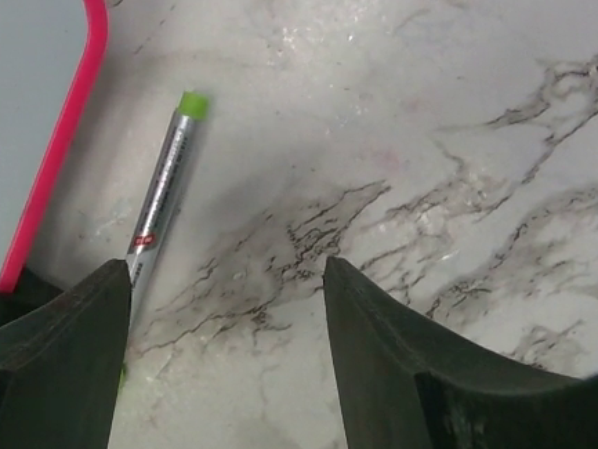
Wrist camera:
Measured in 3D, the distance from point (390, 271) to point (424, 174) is 3.7 centimetres.
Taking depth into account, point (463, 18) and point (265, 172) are 8.5 centimetres apart.
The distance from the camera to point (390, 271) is 20.2 centimetres.
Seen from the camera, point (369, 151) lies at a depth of 19.3 centimetres.
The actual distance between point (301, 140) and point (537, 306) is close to 10.6 centimetres.
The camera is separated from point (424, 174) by 19.6 centimetres.
